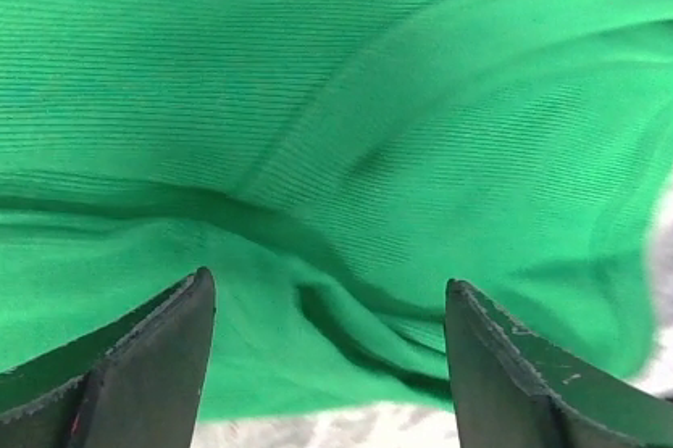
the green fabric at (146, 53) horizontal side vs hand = left
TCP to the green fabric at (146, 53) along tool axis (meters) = 0.047
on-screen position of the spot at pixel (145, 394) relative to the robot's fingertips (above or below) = below
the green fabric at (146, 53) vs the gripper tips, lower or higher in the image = higher
